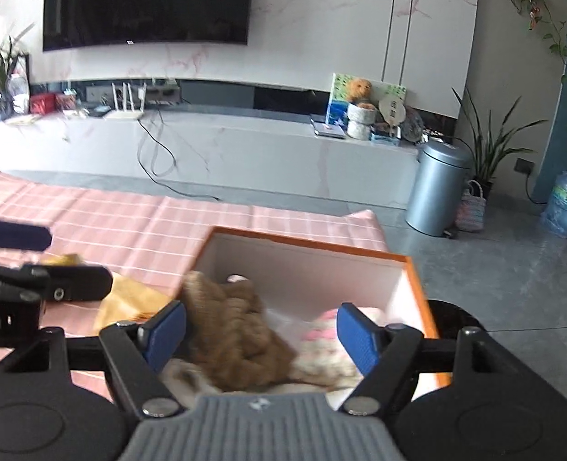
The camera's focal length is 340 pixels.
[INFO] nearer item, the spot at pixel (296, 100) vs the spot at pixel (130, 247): spot at pixel (130, 247)
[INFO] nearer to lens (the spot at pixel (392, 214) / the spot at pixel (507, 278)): spot at pixel (507, 278)
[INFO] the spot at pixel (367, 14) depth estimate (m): 1.42
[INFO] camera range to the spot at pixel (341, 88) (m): 1.60
